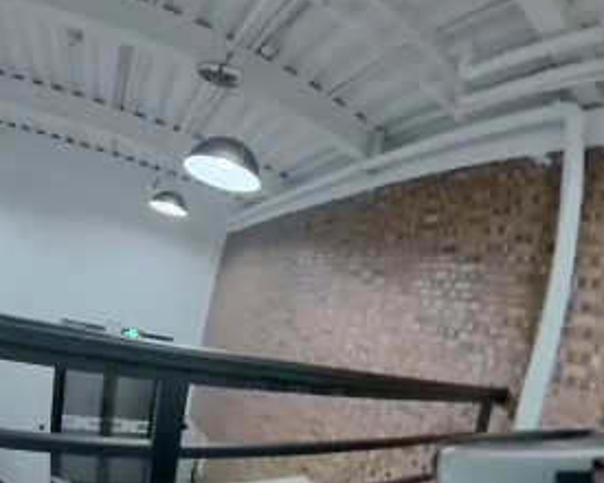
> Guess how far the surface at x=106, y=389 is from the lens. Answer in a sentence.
I'd say 4.18 meters.
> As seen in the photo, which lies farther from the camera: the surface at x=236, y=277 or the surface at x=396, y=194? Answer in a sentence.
The surface at x=236, y=277 sits farther back.
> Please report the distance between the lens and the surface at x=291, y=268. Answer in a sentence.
Its depth is about 3.54 meters.
